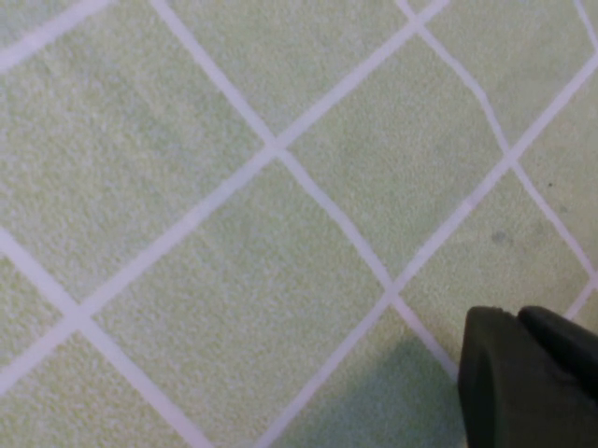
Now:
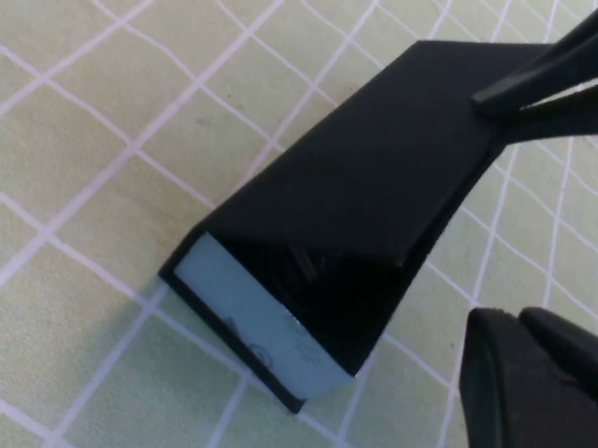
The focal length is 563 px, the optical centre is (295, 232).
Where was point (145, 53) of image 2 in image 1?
[440, 94]
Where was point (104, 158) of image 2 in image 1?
[342, 317]
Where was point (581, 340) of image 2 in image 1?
on the gripper
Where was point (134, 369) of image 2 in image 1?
out of view
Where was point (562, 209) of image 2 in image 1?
out of view
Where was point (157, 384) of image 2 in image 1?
out of view
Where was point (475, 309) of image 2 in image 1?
on the gripper
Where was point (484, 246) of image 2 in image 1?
out of view
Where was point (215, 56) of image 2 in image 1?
[544, 101]
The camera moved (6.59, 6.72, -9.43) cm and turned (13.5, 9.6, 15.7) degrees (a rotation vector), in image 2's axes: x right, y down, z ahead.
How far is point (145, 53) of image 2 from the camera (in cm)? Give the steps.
In image 1: (440, 94)
Lens distortion: small
Corrected for the turn = (440, 94) rotated by (-13.5, -9.6, -15.7) degrees = (318, 210)
Disparity in x = 318 - 145 = 173 px
Pixels from centre = 318 - 295 = 23 px
Depth = (focal length * move right - pixels from centre * move ahead) / disparity = (563 * 6.59 - 23 * (-9.43)) / 173 = (3710.17 - (-216.89)) / 173 = 3927.06 / 173 = 22.7 cm
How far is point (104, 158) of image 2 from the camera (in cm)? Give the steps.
In image 1: (342, 317)
Lens distortion: small
Corrected for the turn = (342, 317) rotated by (-13.5, -9.6, -15.7) degrees = (290, 454)
Disparity in y = 454 - 158 = 296 px
Pixels from centre = 454 - 232 = 222 px
Depth = (focal length * move down - pixels from centre * move ahead) / disparity = (563 * 6.72 - 222 * (-9.43)) / 296 = (3783.36 - (-2093.46)) / 296 = 5876.82 / 296 = 19.9 cm
